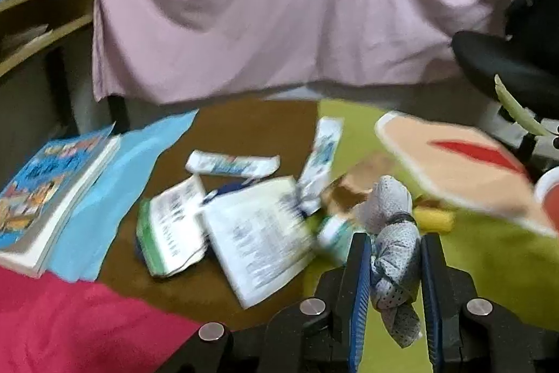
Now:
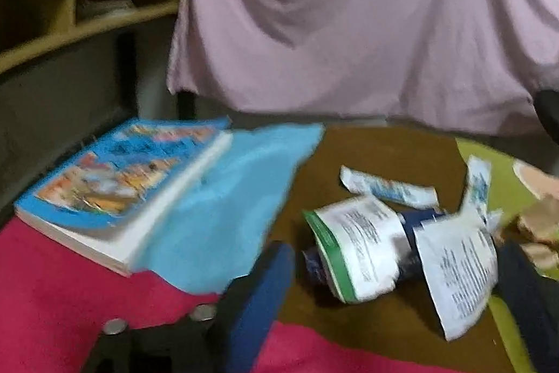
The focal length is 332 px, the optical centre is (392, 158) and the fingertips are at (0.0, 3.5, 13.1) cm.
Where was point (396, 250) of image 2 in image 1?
[201, 225]
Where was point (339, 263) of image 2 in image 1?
[150, 243]
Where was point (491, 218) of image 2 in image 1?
[316, 180]
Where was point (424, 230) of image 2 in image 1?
[215, 205]
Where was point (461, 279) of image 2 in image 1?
[258, 248]
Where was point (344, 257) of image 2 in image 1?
[154, 237]
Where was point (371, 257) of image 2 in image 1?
[177, 234]
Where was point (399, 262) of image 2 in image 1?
[206, 235]
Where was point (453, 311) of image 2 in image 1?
[250, 279]
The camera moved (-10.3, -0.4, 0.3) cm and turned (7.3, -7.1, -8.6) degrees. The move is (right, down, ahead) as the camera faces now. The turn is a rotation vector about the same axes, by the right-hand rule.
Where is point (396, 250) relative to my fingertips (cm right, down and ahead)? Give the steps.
Match in image 1: (201, 225)
Lens distortion: too large to triangulate
Depth by eye ≈ 17.8 cm
Right of the camera ≈ 0.2 cm
Down from the camera ≈ 5.1 cm
From the fingertips = (right, down, depth) - fingertips = (0.2, 5.1, 17.8) - (0.0, 3.5, 13.1) = (0.2, 1.6, 4.7) cm
Is that point where the fingertips would close? no
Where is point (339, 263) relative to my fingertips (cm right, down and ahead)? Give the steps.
Match in image 1: (150, 243)
Lens distortion: too large to triangulate
Depth by eye ≈ 16.1 cm
Right of the camera ≈ -2.7 cm
Down from the camera ≈ 5.3 cm
From the fingertips = (right, down, depth) - fingertips = (-2.7, 5.3, 16.1) - (0.0, 3.5, 13.1) = (-2.7, 1.8, 3.0) cm
Is that point where the fingertips would close? no
